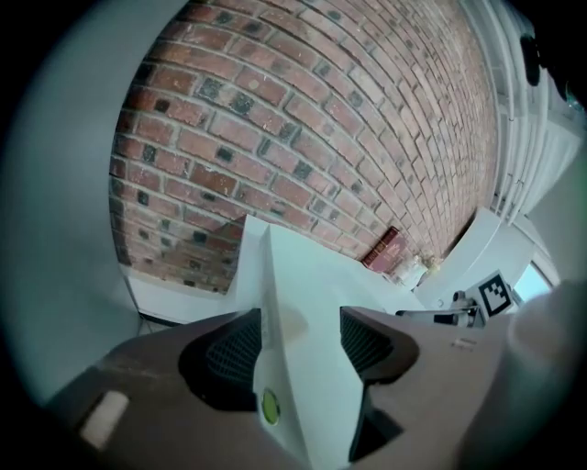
### Which is the closer of the two, the surface at [321, 243] or the surface at [179, 200]?
A. the surface at [321, 243]
B. the surface at [179, 200]
B

### Which one is farther, camera-wise: the surface at [335, 205] or the surface at [327, 140]?
A. the surface at [327, 140]
B. the surface at [335, 205]
B

### So how far away from us is the surface at [174, 189] in this picture?
A. 2.8cm
B. 26.0cm
C. 5.8cm
D. 12.3cm
B

### Depth estimate for the surface at [215, 152], please.
A. 52.7cm
B. 11.6cm
C. 24.7cm
D. 5.4cm
C

### How far is the surface at [313, 165] from where the picture was taken?
A. 48.1cm
B. 71.8cm
C. 107.2cm
D. 32.2cm
D

